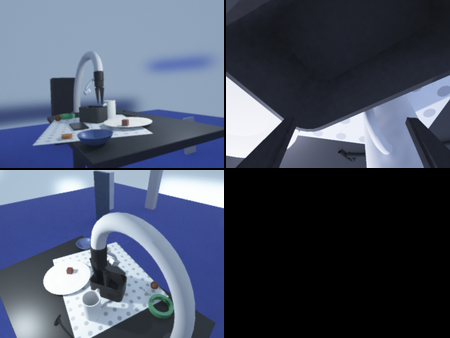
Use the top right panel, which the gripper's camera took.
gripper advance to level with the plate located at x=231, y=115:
3.8 in
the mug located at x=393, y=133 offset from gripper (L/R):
Right by 1.6 in
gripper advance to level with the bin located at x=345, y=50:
3.7 in
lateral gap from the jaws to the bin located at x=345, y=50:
Left by 0.3 in
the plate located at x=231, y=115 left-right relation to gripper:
Left
